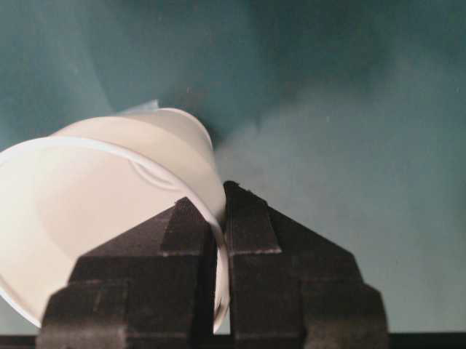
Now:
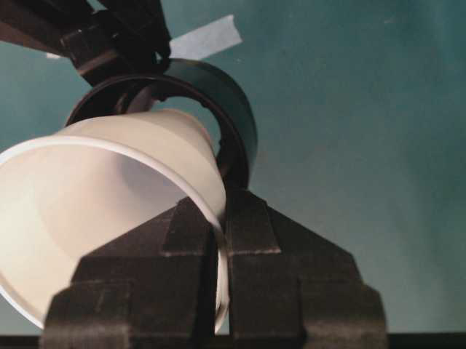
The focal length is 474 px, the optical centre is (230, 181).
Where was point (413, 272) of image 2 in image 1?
[443, 288]
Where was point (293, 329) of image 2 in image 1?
on the gripper
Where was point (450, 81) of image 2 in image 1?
out of view
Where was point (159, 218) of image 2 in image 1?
on the gripper
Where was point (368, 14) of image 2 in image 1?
out of view
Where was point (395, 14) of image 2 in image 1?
out of view
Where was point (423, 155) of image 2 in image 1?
out of view
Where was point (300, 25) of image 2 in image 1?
out of view
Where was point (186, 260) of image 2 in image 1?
on the gripper
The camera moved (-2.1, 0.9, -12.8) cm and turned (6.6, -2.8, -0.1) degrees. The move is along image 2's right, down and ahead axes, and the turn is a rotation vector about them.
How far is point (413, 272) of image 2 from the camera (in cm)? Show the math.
Match in image 1: (443, 288)
Lens distortion: small
With the camera's turn undone = (443, 288) rotated by (-6.6, 2.8, 0.1) degrees = (479, 351)
Parallax in y = 351 − 272 = 79 px
Pixels from centre = 351 − 181 = 170 px
Depth = (focal length × move down − pixels from centre × move ahead) ÷ parallax = (474 × 0.9 − 170 × (-12.8)) ÷ 79 = (426.6 − (-2176)) ÷ 79 = 2602.6 ÷ 79 = 32.9 cm
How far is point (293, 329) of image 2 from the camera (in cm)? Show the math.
Match in image 1: it moves with the camera, so can't triangulate
Depth by eye ≈ 7.8 cm
